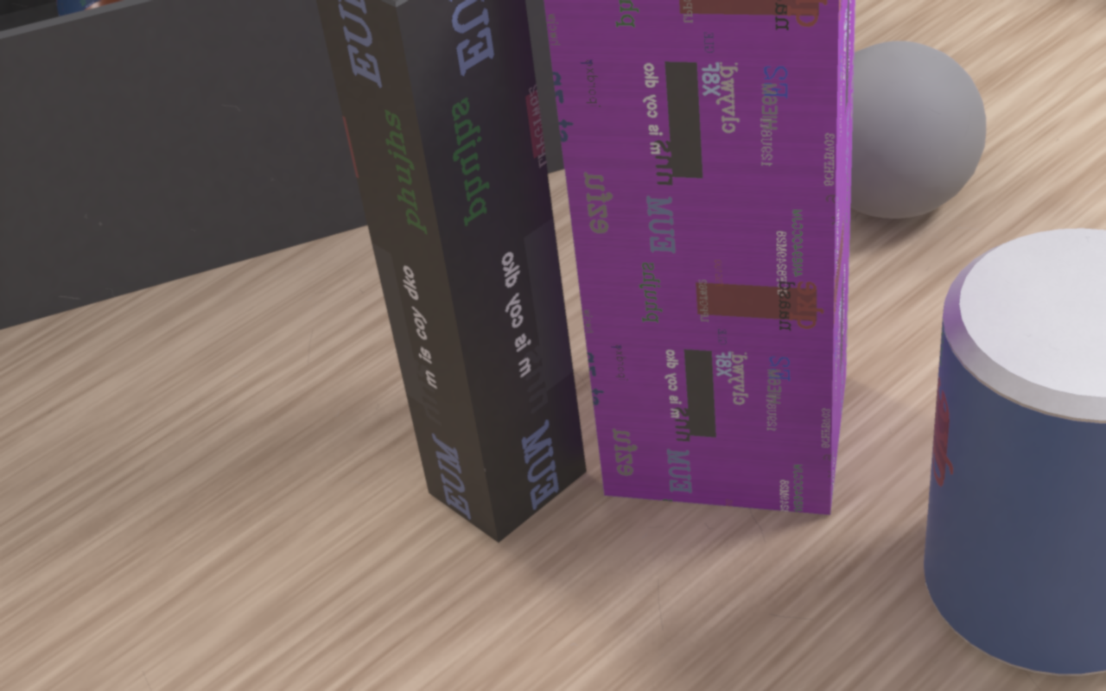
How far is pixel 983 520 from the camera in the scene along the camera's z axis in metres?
0.43

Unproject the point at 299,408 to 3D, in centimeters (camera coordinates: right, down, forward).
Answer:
(-9.1, 2.3, 57.7)

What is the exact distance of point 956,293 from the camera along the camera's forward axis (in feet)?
1.39

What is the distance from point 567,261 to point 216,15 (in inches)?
6.30

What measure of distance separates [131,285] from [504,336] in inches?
8.80

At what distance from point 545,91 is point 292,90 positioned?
10.3 cm

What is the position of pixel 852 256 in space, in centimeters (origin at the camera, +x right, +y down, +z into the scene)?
(11.4, -3.4, 60.8)

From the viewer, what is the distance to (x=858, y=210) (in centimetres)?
61.0

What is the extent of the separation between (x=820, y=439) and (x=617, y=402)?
6.3 centimetres

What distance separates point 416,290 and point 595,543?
109mm

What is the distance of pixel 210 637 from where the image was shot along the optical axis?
0.50 metres

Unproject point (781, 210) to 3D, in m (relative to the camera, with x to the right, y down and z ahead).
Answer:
(0.062, -0.037, 0.435)

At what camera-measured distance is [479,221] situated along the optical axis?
443 mm

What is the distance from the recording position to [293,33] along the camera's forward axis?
1.939ft

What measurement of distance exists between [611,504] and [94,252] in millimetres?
236

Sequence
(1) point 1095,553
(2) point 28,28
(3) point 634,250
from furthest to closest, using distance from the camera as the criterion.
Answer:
1. (2) point 28,28
2. (3) point 634,250
3. (1) point 1095,553

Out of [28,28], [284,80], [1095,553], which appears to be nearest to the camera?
[1095,553]

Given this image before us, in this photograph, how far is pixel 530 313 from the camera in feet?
1.57

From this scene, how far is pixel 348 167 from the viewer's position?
635 mm

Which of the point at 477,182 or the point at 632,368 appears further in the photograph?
the point at 632,368

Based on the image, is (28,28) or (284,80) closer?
(28,28)

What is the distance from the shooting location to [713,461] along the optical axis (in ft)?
1.66
